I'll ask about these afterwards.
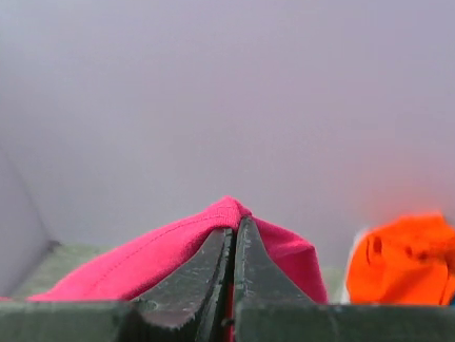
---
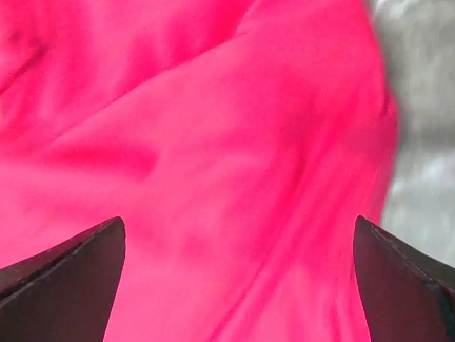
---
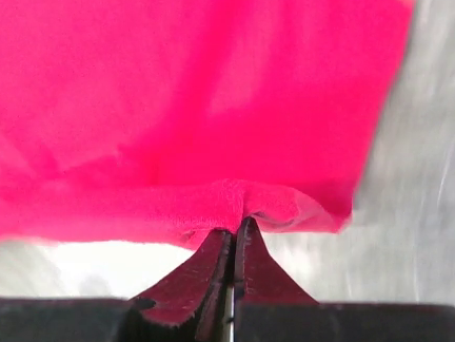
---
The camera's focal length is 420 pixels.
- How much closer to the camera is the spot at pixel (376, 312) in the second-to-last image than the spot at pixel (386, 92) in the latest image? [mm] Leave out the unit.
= 139
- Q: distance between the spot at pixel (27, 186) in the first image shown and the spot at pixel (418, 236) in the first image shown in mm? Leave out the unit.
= 927
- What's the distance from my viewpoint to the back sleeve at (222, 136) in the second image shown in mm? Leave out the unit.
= 238
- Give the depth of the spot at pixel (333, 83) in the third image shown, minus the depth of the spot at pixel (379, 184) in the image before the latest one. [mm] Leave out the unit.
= 35
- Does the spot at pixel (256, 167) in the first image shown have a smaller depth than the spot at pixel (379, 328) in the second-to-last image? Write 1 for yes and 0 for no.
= 0
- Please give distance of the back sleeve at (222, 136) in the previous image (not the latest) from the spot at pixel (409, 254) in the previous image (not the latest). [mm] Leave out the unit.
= 149
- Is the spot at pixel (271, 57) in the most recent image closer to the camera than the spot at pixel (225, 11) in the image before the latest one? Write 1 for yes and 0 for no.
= 0
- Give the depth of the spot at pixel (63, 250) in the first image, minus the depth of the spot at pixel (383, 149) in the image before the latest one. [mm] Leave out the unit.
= 899
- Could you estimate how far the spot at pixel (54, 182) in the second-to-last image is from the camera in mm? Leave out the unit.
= 274
